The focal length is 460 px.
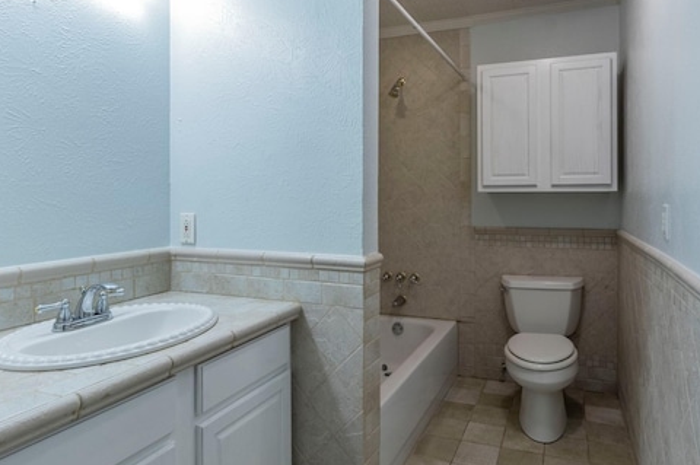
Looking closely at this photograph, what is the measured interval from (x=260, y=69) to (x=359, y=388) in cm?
116

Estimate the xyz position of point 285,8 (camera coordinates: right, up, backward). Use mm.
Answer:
(-223, 786, -1601)

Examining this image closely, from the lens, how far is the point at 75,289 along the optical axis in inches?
60.7

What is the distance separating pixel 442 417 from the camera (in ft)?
8.41

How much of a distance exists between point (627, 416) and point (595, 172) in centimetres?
127

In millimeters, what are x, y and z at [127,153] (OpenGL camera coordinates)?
(-776, 281, -1699)

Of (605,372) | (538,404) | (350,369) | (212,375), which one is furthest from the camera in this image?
(605,372)

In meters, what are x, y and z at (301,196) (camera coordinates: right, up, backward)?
(-0.16, 0.13, -1.62)

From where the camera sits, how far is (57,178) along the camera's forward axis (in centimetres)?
148

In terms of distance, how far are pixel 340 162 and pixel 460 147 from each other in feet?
5.59

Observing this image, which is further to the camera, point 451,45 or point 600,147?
point 451,45

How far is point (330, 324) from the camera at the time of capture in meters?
1.58

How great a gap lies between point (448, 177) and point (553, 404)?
4.97 ft

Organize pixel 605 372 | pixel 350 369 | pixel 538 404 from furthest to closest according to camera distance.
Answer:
pixel 605 372 > pixel 538 404 > pixel 350 369

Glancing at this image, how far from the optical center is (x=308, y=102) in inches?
62.4

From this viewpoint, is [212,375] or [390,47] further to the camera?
[390,47]

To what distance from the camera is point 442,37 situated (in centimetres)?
306

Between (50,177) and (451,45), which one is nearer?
(50,177)

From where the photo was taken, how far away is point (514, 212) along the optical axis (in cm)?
291

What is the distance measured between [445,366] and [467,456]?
0.71m

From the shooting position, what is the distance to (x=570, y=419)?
2.47 meters

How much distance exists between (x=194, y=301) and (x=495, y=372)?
2.11 meters

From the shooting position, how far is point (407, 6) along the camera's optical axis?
9.25ft
